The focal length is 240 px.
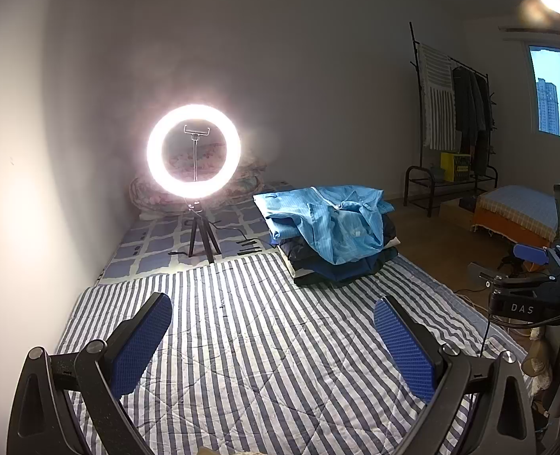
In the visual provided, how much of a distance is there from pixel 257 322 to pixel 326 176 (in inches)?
53.95

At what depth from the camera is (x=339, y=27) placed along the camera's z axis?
1312 mm

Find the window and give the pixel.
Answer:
[559,95]

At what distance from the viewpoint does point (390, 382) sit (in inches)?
12.19

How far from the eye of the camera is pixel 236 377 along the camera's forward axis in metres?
0.350

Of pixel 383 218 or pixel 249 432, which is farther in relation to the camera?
pixel 383 218

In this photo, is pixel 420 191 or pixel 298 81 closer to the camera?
pixel 298 81

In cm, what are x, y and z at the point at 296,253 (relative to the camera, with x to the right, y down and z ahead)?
(3.6, 5.6, 52.9)

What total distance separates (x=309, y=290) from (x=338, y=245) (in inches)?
5.66

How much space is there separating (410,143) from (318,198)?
5.688 feet

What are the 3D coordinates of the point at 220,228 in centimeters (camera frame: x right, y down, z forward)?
(-24.4, 0.4, 98.4)

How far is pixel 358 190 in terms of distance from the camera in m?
0.648

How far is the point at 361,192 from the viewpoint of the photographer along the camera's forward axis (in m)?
0.634

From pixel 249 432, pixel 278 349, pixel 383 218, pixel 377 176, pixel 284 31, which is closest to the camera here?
pixel 249 432

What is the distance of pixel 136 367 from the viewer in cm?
6.6

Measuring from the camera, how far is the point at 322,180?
167.7cm

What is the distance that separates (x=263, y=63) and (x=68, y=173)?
1.266 metres

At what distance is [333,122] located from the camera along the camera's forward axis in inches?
61.34
